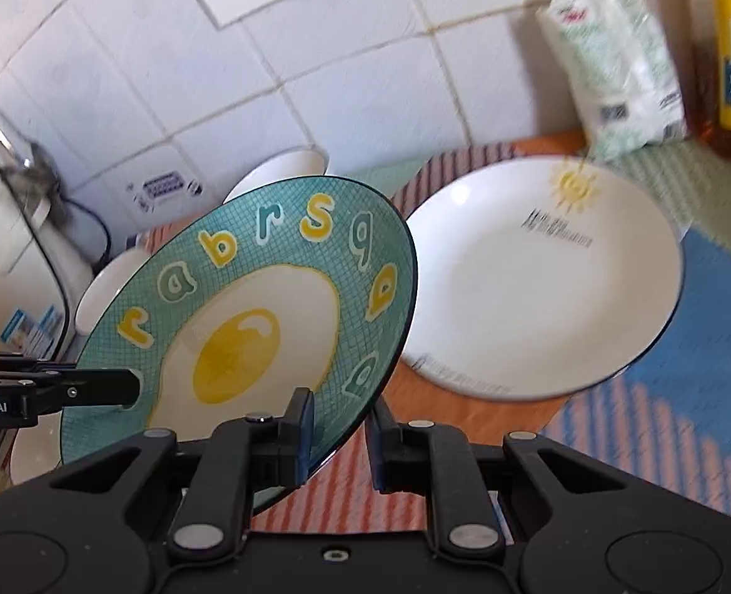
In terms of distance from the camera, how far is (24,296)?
1.480 feet

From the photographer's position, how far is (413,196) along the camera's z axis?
414 mm

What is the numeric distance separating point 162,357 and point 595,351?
23.3 centimetres

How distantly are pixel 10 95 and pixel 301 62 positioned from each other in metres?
0.399

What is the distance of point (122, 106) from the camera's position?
1.438 feet

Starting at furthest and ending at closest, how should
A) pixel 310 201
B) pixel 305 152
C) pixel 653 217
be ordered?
pixel 305 152 → pixel 653 217 → pixel 310 201

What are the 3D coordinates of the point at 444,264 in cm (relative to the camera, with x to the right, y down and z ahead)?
(5.5, -2.3, 31.9)

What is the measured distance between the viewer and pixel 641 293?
0.237 m

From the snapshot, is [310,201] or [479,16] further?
[479,16]

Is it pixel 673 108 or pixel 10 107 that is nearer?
pixel 673 108

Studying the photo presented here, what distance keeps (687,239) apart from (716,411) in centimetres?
12.9

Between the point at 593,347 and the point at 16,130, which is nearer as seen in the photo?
the point at 593,347

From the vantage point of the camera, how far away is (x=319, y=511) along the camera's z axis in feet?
0.859

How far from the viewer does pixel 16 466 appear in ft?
1.079

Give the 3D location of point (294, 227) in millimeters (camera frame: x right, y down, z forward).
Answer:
(-35, -34, 225)

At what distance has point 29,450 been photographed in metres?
0.348

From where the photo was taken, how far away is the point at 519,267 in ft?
0.988

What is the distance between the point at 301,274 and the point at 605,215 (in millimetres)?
211

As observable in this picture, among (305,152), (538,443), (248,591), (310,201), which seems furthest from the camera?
(305,152)

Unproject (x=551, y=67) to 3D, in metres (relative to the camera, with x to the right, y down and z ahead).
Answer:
(0.164, -0.197, 0.345)

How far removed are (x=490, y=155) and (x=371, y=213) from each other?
259 millimetres

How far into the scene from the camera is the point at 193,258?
243 mm

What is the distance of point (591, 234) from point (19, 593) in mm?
328
